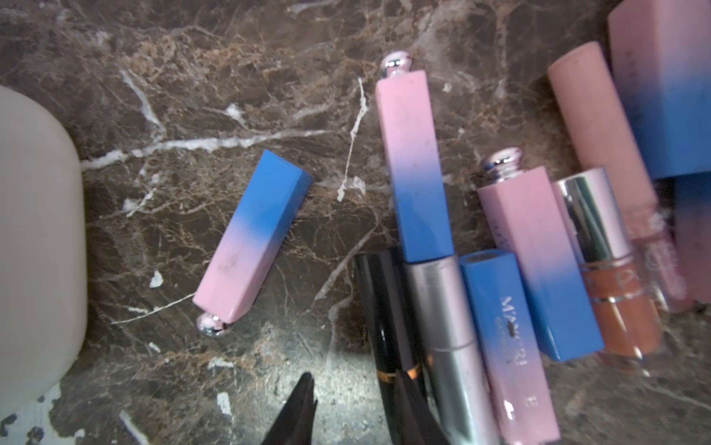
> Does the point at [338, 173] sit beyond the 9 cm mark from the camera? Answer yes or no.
yes
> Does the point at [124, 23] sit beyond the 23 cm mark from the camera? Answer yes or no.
no
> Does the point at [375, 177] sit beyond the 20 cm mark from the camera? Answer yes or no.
no
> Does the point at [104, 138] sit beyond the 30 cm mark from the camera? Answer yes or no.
no
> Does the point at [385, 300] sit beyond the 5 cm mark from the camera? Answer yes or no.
yes
